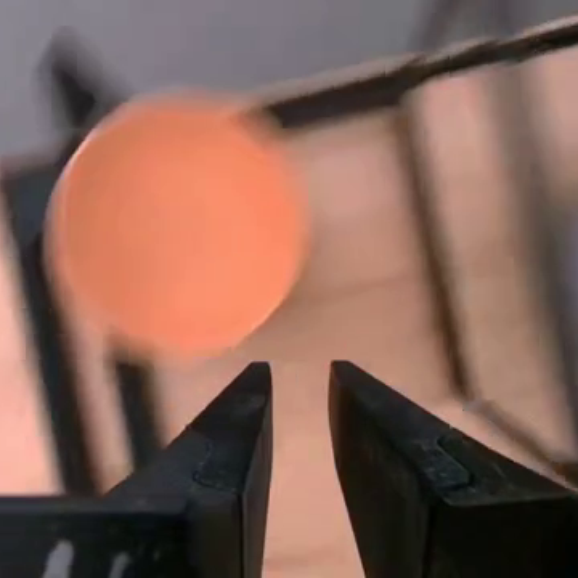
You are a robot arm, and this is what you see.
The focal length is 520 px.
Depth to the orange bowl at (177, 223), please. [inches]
12.3

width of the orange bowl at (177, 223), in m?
0.141

